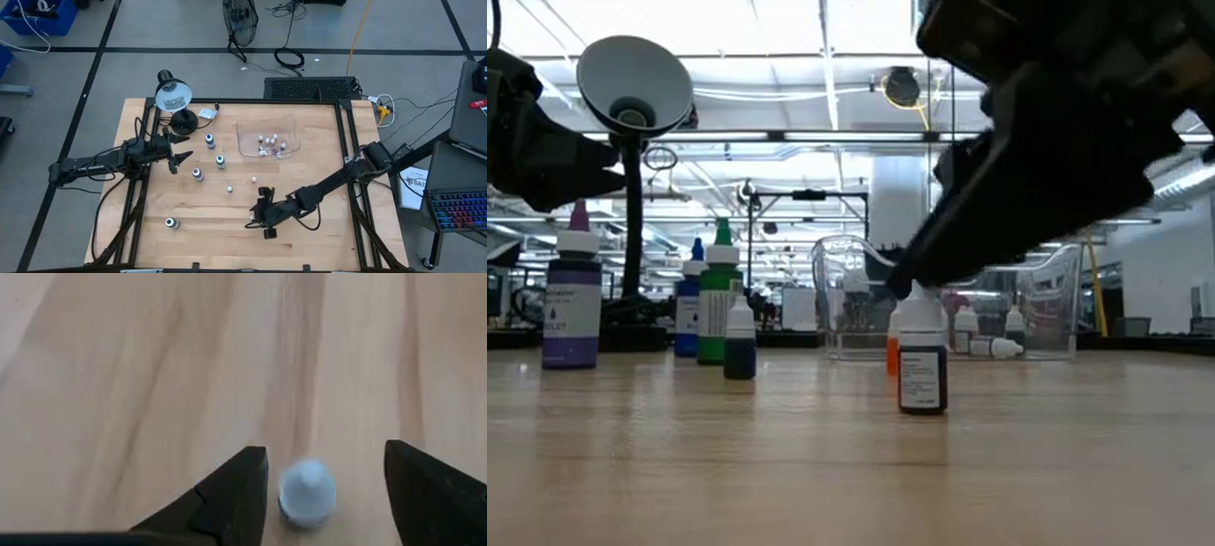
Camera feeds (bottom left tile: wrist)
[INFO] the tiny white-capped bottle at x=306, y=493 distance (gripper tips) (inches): 0.5
